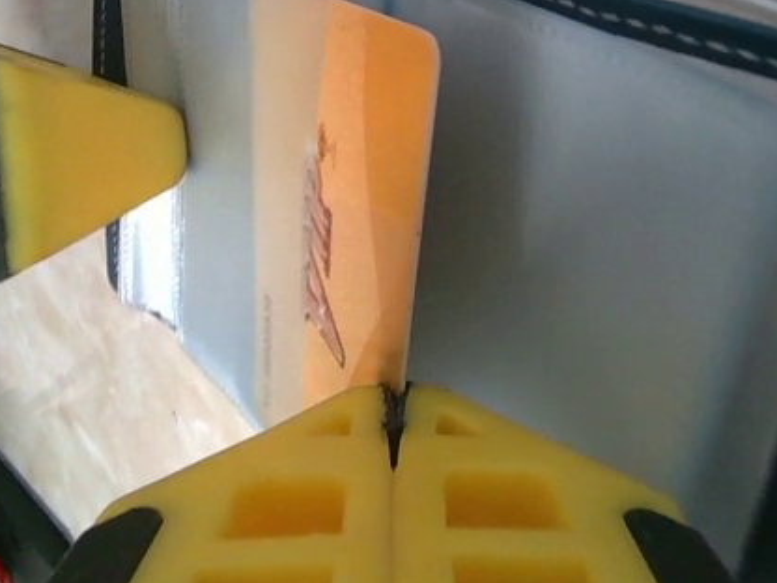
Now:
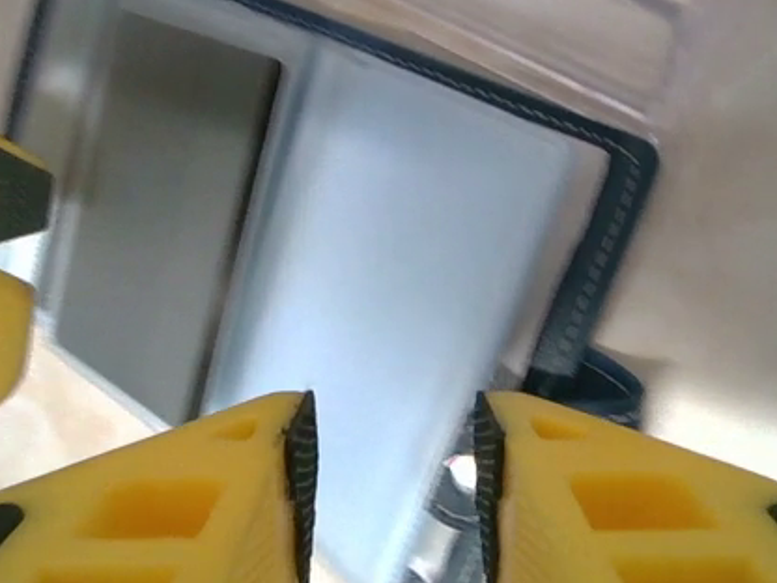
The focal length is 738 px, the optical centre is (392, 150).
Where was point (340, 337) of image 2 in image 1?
hidden
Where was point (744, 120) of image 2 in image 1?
out of view
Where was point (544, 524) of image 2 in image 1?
on the gripper
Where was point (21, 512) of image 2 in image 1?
on the gripper
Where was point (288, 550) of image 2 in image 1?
on the gripper
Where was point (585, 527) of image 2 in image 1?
on the gripper
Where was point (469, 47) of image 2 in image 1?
out of view
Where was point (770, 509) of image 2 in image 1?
on the gripper
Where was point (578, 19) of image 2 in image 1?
out of view
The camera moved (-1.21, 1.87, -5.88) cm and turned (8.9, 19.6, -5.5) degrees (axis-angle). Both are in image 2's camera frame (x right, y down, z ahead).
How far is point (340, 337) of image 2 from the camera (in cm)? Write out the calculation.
Match in image 1: hidden, so can't triangulate
Estimated depth: about 14.6 cm
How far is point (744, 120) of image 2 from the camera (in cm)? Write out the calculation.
Match in image 1: out of view, so can't triangulate
Estimated depth: about 12.8 cm
